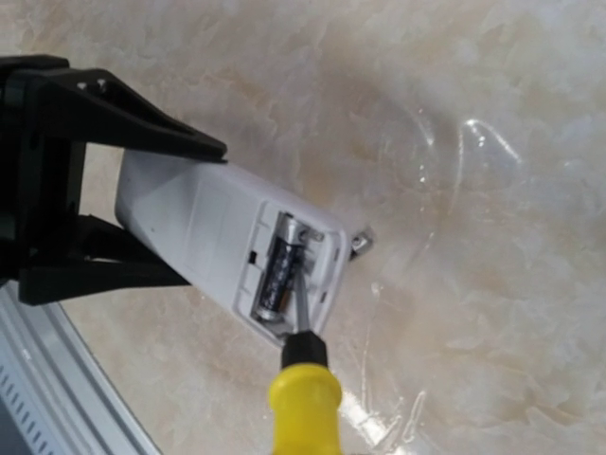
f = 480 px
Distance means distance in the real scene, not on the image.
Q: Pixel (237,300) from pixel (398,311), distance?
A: 11.2 cm
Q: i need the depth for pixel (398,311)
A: 26.5 cm
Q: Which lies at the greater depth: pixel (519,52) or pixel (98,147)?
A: Pixel (98,147)
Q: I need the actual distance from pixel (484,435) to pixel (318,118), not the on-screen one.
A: 20.8 cm
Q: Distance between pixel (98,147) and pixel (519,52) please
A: 31.7 cm
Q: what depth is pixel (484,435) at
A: 23.9 cm
